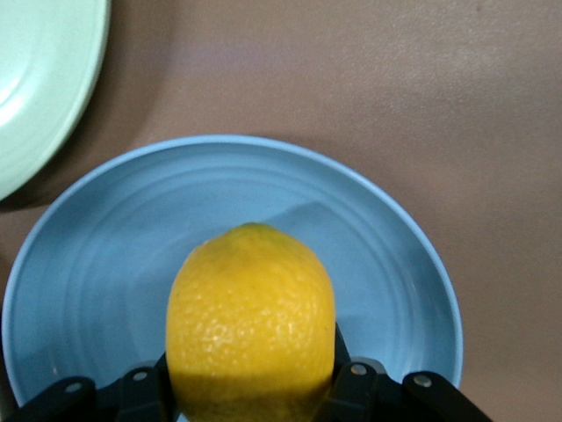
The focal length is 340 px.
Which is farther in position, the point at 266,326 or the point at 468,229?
the point at 468,229

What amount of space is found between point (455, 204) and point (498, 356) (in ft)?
0.267

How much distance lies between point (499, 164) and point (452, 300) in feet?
0.200

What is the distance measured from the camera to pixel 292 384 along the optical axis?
10.2 centimetres

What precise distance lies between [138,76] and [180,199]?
0.054 m

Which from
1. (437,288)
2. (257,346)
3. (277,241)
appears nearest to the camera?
(257,346)

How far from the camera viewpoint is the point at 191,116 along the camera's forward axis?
0.143 m

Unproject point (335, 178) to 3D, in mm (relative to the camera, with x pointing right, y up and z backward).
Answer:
(21, 14, -139)

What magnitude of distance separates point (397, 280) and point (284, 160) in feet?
0.232

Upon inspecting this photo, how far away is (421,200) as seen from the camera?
14.8 centimetres

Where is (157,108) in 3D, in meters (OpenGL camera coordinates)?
(-0.053, 0.044, -0.143)

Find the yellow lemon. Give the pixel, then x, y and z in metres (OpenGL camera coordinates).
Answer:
(250, 321), at (-0.010, -0.032, -0.100)

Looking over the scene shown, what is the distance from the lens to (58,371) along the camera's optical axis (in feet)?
0.516

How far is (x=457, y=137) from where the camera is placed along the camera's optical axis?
0.465 feet

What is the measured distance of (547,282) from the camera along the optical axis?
15.5 cm

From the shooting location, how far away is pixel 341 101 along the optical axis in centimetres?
14.0

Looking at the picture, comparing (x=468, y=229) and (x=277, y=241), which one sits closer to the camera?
(x=277, y=241)

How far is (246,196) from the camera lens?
14.1cm
